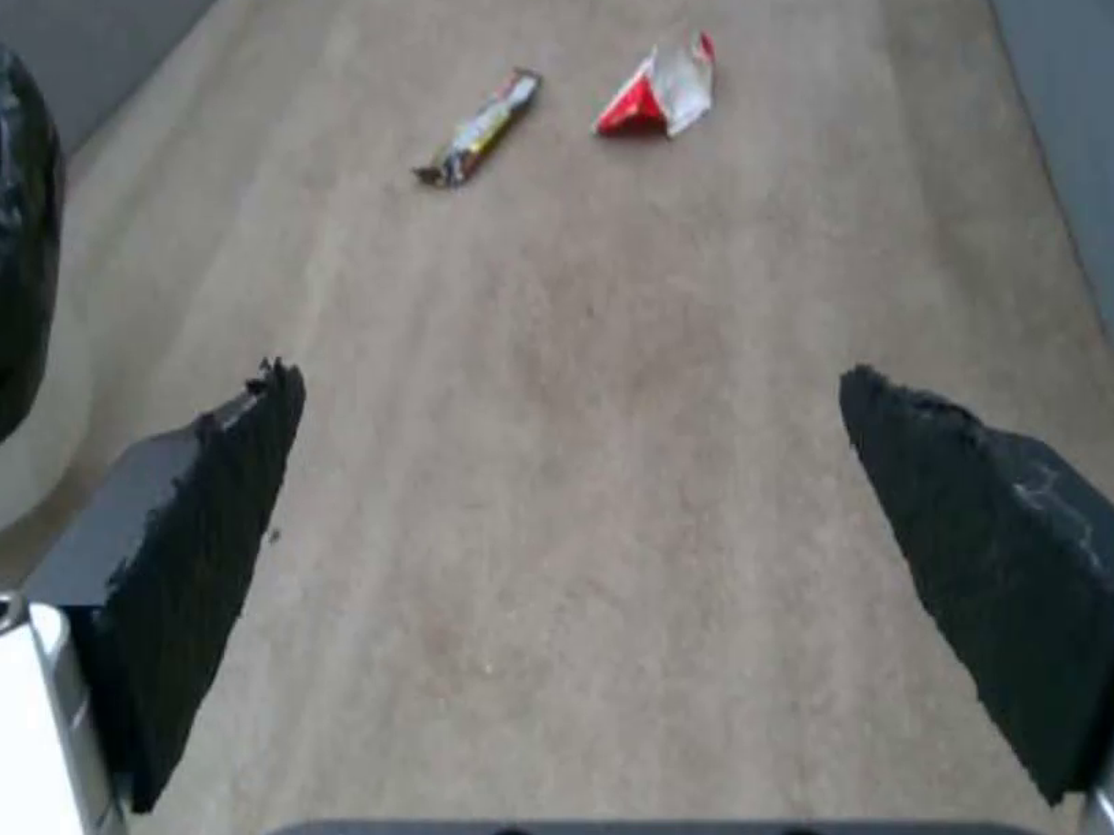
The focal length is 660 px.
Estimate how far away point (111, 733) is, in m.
0.07
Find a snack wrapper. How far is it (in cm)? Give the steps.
Location: (479, 129)
Edges: (430, 185), (541, 77)
Size in the image = sqrt((541 - 430)^2 + (185 - 77)^2) = 155 px
Actual size ≈ 18.1 cm
Depth = focal length * actual size / size in the image = 660 * 18.1 / 155 = 77.1 cm
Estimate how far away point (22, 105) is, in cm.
41.6
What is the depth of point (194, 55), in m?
1.12
